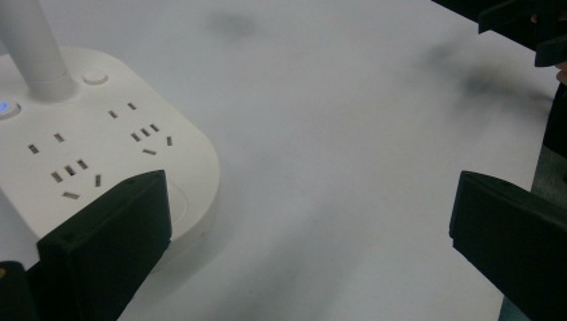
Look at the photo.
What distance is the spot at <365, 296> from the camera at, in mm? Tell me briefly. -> Along the camera's viewing axis, the spot at <365, 296> is 180 millimetres out.
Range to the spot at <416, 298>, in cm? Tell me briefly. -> The range from the camera to the spot at <416, 298> is 18.6 centimetres.
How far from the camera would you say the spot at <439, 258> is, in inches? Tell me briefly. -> The distance from the camera to the spot at <439, 258> is 8.1 inches.
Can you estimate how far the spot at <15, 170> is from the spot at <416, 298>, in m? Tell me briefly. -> Straight-line distance, the spot at <416, 298> to the spot at <15, 170>: 0.241 metres.
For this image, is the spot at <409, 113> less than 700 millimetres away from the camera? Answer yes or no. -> Yes
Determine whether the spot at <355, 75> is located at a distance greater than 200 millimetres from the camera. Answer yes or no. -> Yes
